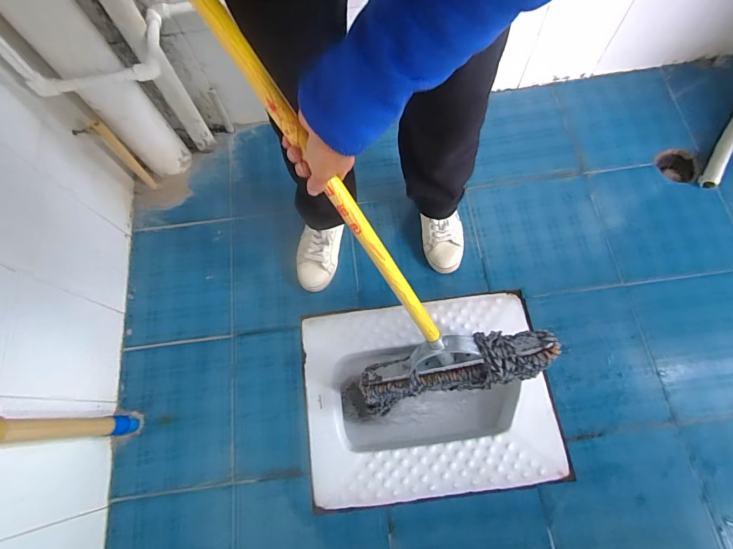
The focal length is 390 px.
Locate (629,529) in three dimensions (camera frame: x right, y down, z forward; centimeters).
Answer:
(51.1, 49.6, 75.7)

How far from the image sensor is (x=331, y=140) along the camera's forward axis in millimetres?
388

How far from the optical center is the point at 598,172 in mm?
1011

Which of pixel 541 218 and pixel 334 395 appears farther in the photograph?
pixel 541 218

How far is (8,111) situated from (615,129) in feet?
4.47

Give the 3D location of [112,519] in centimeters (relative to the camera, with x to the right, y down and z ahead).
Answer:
(-51.1, 49.3, 78.2)

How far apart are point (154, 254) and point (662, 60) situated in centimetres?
145.8

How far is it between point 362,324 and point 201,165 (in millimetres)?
612

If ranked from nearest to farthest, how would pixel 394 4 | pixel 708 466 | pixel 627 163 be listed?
pixel 394 4 → pixel 708 466 → pixel 627 163

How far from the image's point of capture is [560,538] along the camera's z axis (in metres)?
0.76

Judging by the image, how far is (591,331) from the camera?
2.998 feet

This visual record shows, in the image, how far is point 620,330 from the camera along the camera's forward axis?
0.91 metres

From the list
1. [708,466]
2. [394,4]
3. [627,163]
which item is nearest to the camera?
[394,4]

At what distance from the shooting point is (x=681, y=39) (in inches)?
39.88

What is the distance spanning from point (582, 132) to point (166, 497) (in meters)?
1.34

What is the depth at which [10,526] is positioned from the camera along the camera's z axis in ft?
1.92

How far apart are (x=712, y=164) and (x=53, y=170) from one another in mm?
1496

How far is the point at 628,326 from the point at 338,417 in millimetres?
696

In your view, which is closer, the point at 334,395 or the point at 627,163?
the point at 334,395

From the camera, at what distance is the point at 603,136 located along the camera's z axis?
105.9cm

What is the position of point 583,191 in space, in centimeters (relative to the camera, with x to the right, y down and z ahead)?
(55.7, -21.4, 99.9)

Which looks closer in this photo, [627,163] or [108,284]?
[108,284]

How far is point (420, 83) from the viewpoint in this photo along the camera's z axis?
354 mm
